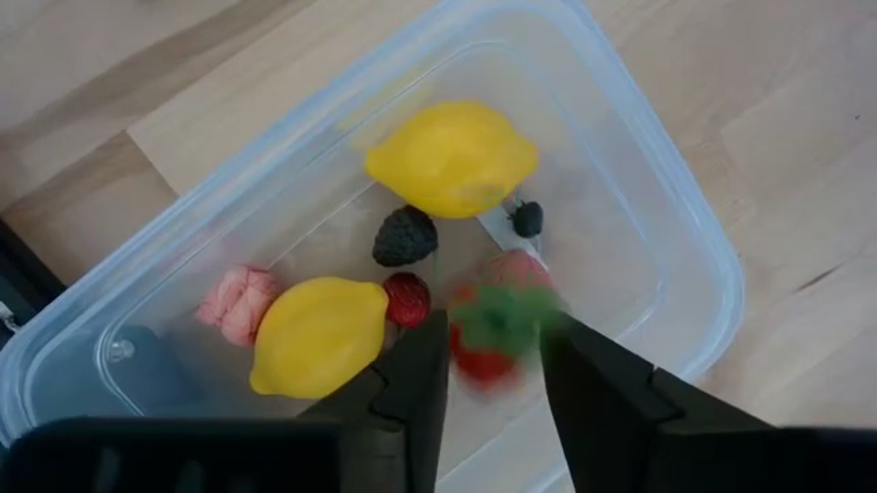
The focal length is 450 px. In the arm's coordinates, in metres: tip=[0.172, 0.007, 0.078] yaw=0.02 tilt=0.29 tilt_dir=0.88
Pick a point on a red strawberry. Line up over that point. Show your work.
Red strawberry: at (406, 288)
Where the gripper would land: (427, 268)
Offset right in the picture ≈ -0.011 m
Offset up in the picture ≈ -0.005 m
Picture right, in the arm's axes = (cos(yaw), sin(yaw)) = (cos(0.02), sin(0.02)) = (1.000, 0.020)
Picture up, in the arm's axes = (-sin(yaw), cos(yaw)) = (-0.020, 1.000)
Move = offset right × picture right + offset up × picture up = -0.011 × (1.000, 0.020) + (-0.005) × (-0.020, 1.000) = (-0.011, -0.005) m
Goal = tip + move = (0.172, 0.007) + (-0.011, -0.005) = (0.161, 0.002) m
Length of the move = √((-0.011)² + (-0.005)²) = 0.012 m
Already lined up (within 0.02 m)? 0.012 < 0.02, so yes
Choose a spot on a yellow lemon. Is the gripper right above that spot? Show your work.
Yellow lemon: at (455, 159)
Where the gripper would land: (427, 268)
Offset right in the picture ≈ 0.005 m
Offset up in the picture ≈ 0.045 m
Picture right, in the arm's axes = (cos(yaw), sin(yaw)) = (cos(0.02), sin(0.02)) = (1.000, 0.020)
Picture up, in the arm's axes = (-sin(yaw), cos(yaw)) = (-0.020, 1.000)
Move = offset right × picture right + offset up × picture up = 0.005 × (1.000, 0.020) + 0.045 × (-0.020, 1.000) = (0.004, 0.045) m
Goal = tip + move = (0.172, 0.007) + (0.004, 0.045) = (0.176, 0.052) m
Length of the move = √(0.004² + 0.045²) = 0.045 m
Lined up (within 0.02 m)? 0.045 ≥ 0.02, so no
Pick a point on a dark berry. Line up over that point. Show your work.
Dark berry: at (406, 240)
Where the gripper would land: (427, 268)
Offset right in the picture ≈ -0.011 m
Offset up in the picture ≈ 0.015 m
Picture right, in the arm's axes = (cos(yaw), sin(yaw)) = (cos(0.02), sin(0.02)) = (1.000, 0.020)
Picture up, in the arm's axes = (-sin(yaw), cos(yaw)) = (-0.020, 1.000)
Move = offset right × picture right + offset up × picture up = -0.011 × (1.000, 0.020) + 0.015 × (-0.020, 1.000) = (-0.011, 0.015) m
Goal = tip + move = (0.172, 0.007) + (-0.011, 0.015) = (0.161, 0.022) m
Length of the move = √((-0.011)² + 0.015²) = 0.019 m
Already lined up (within 0.02 m)? 0.019 < 0.02, so yes
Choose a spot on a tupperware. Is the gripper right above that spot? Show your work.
Tupperware: at (672, 260)
Where the gripper would land: (427, 268)
Offset right in the picture ≈ 0.124 m
Offset up in the picture ≈ 0.000 m
Picture right, in the arm's axes = (cos(yaw), sin(yaw)) = (cos(0.02), sin(0.02)) = (1.000, 0.020)
Picture up, in the arm's axes = (-sin(yaw), cos(yaw)) = (-0.020, 1.000)
Move = offset right × picture right + offset up × picture up = 0.124 × (1.000, 0.020) + 0.000 × (-0.020, 1.000) = (0.124, 0.002) m
Goal = tip + move = (0.172, 0.007) + (0.124, 0.002) = (0.296, 0.009) m
Length of the move = √(0.124² + 0.002²) = 0.124 m
Lined up (within 0.02 m)? 0.124 ≥ 0.02, so no
